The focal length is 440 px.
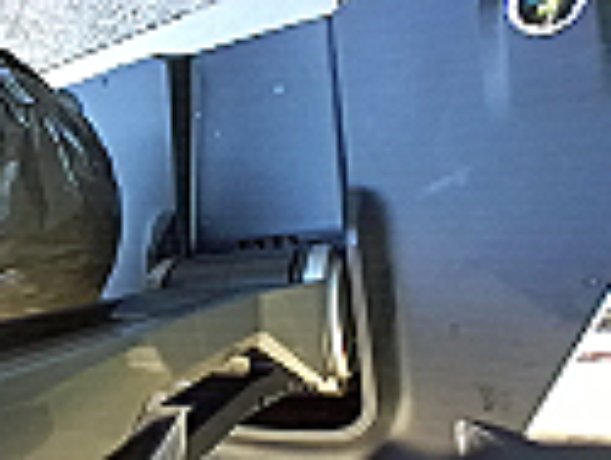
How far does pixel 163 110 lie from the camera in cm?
50.3

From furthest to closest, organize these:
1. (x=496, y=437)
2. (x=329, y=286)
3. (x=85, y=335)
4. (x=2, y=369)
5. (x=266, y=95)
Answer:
(x=266, y=95)
(x=329, y=286)
(x=85, y=335)
(x=2, y=369)
(x=496, y=437)

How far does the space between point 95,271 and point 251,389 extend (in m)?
0.14

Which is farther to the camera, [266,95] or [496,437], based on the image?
[266,95]

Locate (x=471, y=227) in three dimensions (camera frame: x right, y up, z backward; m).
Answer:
(0.145, 0.002, -0.406)

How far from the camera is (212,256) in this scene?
444mm

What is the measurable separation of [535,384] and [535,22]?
30.4cm

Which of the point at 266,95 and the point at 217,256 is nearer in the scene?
the point at 217,256

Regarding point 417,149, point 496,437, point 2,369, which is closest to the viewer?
point 496,437

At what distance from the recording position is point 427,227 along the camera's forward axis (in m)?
0.41

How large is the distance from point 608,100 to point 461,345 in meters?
0.23

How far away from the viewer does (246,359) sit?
0.30 meters

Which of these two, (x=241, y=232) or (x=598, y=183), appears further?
(x=241, y=232)

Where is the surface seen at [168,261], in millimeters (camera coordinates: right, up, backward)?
(-148, -34, -464)

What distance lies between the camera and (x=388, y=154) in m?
0.42

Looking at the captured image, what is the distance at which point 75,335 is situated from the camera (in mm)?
160

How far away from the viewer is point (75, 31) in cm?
82.8

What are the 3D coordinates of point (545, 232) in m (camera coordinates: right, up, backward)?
(0.199, -0.002, -0.392)

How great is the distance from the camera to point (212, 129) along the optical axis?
0.52m

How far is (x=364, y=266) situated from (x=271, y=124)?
7.65 inches

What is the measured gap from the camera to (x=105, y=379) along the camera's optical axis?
149mm

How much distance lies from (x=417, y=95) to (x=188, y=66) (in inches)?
10.67
